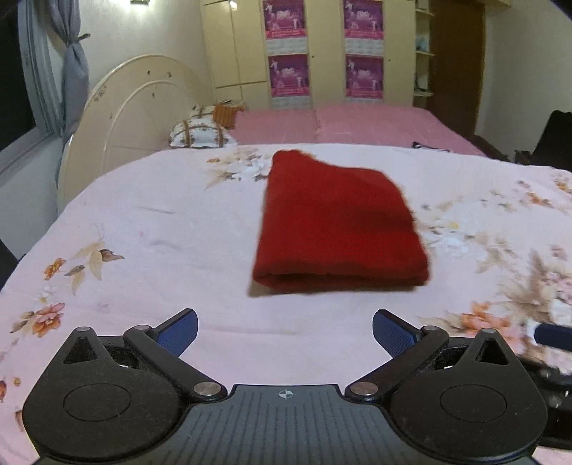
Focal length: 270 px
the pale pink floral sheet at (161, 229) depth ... 42.3 cm
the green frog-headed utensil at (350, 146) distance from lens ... green frog-headed utensil not found
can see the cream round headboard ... yes
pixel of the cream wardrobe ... (322, 50)
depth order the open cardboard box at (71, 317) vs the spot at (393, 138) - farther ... open cardboard box not visible
